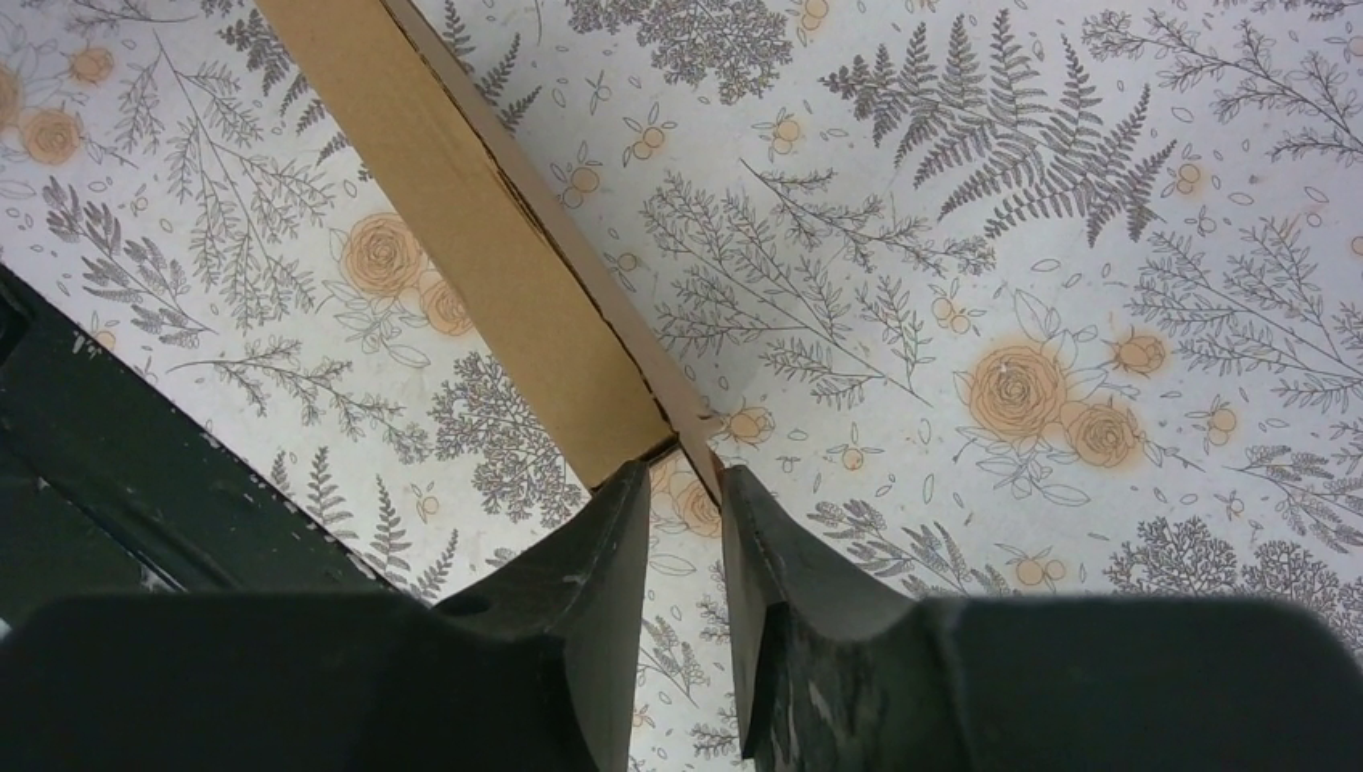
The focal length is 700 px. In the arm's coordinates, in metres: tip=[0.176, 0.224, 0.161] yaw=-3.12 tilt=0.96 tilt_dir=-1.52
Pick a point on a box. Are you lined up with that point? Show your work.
Box: pixel (608, 393)
Spot straight below the gripper: (708, 466)
Gap right in the image ~ -0.021 m
Gap up in the image ~ 0.020 m
Image right, in the arm's axes = (cos(yaw), sin(yaw)) = (cos(-3.12), sin(-3.12)) = (-1.000, -0.022)
Image up, in the arm's axes = (-sin(yaw), cos(yaw)) = (0.022, -1.000)
Move = gap right * image right + gap up * image up = -0.021 * (-1.000, -0.022) + 0.020 * (0.022, -1.000) = (0.021, -0.020) m
Goal = tip + move = (0.176, 0.224) + (0.021, -0.020) = (0.197, 0.204) m
Length of the move = sqrt(0.021**2 + (-0.020)**2) = 0.029 m
Lined up (within 0.02 m)? 0.029 >= 0.02, so no
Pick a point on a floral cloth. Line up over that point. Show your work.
Floral cloth: pixel (968, 221)
Spot straight below the gripper: (708, 466)
Gap right in the image ~ 0.117 m
Gap up in the image ~ 0.107 m
Image right, in the arm's axes = (cos(yaw), sin(yaw)) = (cos(-3.12), sin(-3.12)) = (-1.000, -0.022)
Image up, in the arm's axes = (-sin(yaw), cos(yaw)) = (0.022, -1.000)
Move = gap right * image right + gap up * image up = 0.117 * (-1.000, -0.022) + 0.107 * (0.022, -1.000) = (-0.115, -0.110) m
Goal = tip + move = (0.176, 0.224) + (-0.115, -0.110) = (0.061, 0.114) m
Length of the move = sqrt((-0.115)**2 + (-0.110)**2) = 0.159 m
Already lined up (within 0.02 m)? 0.159 >= 0.02, so no
